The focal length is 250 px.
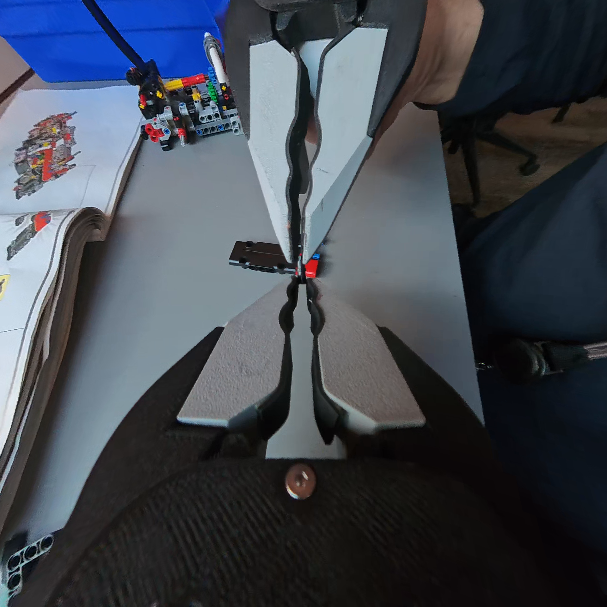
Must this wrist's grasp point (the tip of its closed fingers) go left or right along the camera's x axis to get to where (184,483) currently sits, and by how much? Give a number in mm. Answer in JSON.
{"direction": "left", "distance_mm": 23}

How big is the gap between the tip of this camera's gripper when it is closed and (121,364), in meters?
0.14

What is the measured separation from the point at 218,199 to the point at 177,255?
0.235 ft

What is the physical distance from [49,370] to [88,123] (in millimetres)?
315

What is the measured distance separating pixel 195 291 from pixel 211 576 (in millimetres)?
188

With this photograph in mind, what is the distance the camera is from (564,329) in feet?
0.52

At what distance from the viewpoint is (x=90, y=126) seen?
1.023 feet

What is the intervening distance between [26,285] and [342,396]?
0.24m

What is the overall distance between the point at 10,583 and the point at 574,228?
14.60 inches

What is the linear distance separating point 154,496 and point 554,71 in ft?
1.17

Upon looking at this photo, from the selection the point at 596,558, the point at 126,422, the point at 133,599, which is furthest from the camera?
the point at 596,558

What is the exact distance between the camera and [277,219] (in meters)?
0.13

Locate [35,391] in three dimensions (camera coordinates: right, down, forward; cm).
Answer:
(-17.1, 5.6, 16.3)

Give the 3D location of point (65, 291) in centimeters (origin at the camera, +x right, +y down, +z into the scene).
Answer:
(-18.0, -0.9, 19.2)

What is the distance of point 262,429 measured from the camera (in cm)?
7.1

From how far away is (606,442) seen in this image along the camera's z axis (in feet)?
0.45

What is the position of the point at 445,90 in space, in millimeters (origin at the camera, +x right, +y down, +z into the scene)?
(113, -168, 201)

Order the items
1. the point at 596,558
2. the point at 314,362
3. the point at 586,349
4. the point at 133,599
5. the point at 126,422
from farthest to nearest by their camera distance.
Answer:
the point at 596,558, the point at 586,349, the point at 314,362, the point at 126,422, the point at 133,599

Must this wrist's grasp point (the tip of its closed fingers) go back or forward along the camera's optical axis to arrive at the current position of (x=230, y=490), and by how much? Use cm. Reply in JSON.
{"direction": "back", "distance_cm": 10.4}

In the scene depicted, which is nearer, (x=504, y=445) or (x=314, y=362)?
(x=314, y=362)

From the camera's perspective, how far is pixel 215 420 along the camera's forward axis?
0.211 ft

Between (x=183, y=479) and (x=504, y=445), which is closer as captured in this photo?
(x=183, y=479)

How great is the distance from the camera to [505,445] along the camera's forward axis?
0.19 metres

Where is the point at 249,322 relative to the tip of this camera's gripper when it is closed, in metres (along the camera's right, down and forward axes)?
(-0.020, 0.022, -0.055)

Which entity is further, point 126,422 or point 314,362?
point 314,362

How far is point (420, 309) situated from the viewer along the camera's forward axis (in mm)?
188

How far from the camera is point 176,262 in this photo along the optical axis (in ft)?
0.72
